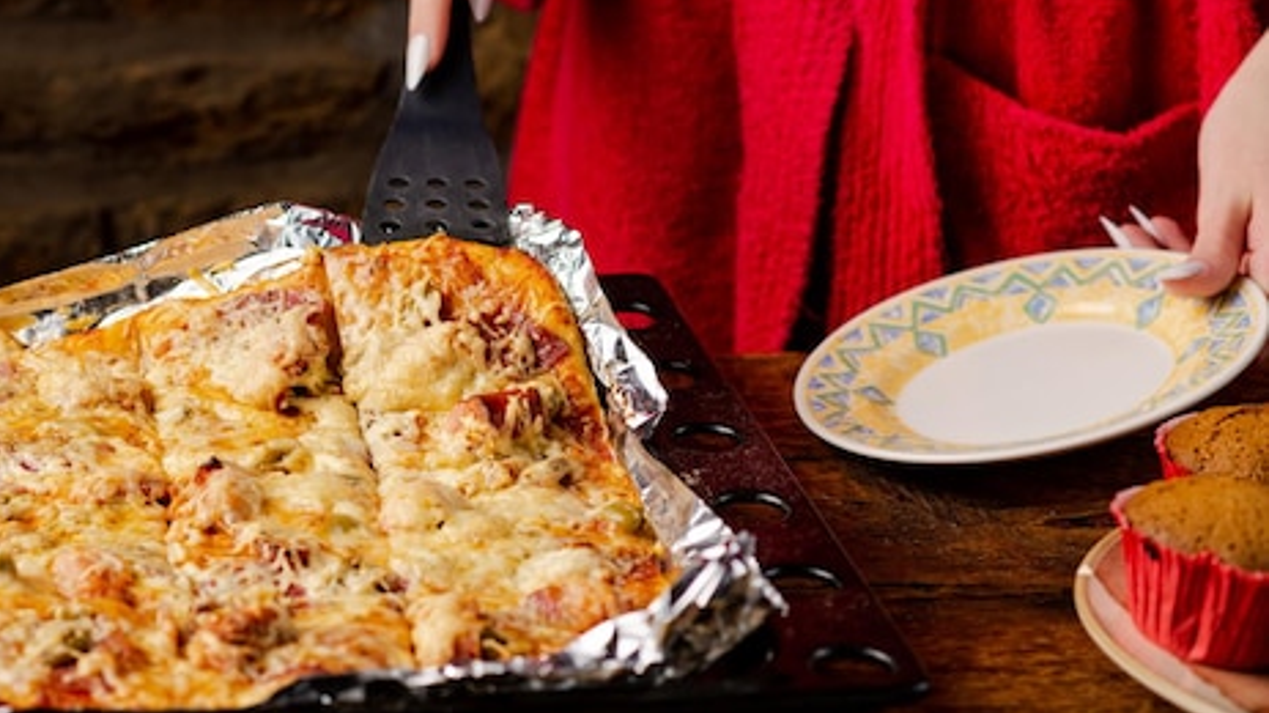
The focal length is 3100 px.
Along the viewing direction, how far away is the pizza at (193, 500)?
1164 millimetres
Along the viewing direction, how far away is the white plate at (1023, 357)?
1304 millimetres
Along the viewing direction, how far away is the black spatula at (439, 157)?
1377 millimetres
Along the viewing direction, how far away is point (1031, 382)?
1287 millimetres
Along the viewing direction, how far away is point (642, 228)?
1592 millimetres
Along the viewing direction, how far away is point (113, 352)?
1299 millimetres
